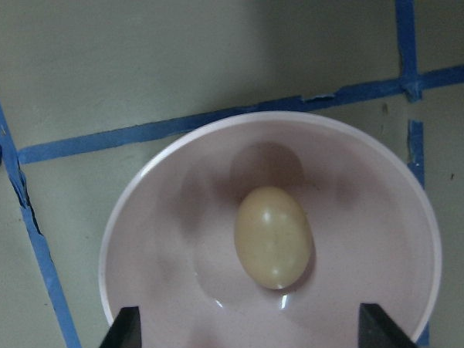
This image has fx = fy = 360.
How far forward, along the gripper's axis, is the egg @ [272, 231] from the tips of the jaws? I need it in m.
0.029 metres
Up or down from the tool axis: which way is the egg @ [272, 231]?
up
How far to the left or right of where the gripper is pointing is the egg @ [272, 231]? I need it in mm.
right 15 millimetres
